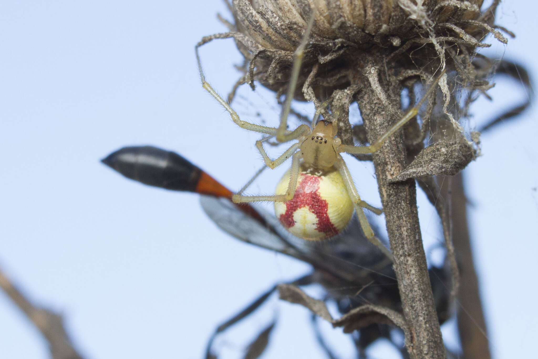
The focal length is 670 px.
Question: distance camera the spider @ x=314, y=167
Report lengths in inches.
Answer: 2

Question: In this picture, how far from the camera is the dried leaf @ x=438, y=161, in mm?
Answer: 36

